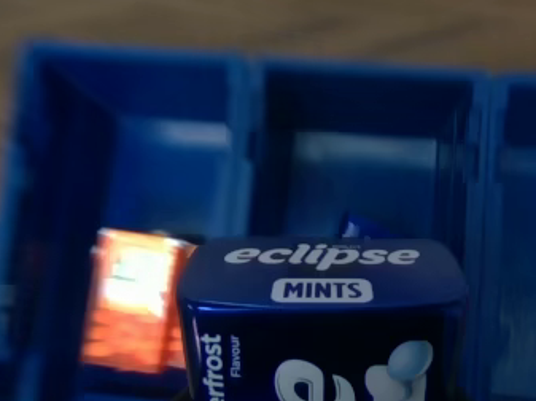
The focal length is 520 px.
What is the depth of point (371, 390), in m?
0.06
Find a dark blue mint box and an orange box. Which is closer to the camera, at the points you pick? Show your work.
Dark blue mint box: pixel (323, 319), depth ≈ 6.0 cm
Orange box: pixel (132, 333), depth ≈ 24.0 cm
Depths: 6.0 < 24.0
Answer: dark blue mint box
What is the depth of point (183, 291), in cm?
6.2
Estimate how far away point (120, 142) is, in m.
0.29
